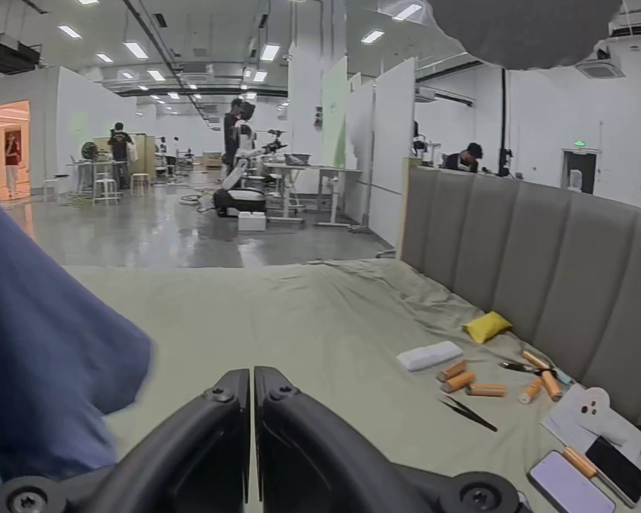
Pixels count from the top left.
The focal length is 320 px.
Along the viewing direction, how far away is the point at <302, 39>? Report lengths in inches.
202.3 inches, roughly.

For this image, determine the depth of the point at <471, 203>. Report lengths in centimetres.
Roughly 82.9 centimetres.

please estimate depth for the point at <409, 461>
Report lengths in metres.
I'd estimate 0.376 metres.

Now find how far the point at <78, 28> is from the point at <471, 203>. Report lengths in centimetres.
That's roughly 822.8 centimetres.

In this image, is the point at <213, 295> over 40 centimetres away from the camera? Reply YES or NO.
YES

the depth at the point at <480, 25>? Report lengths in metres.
Somewhere near 0.843 metres.

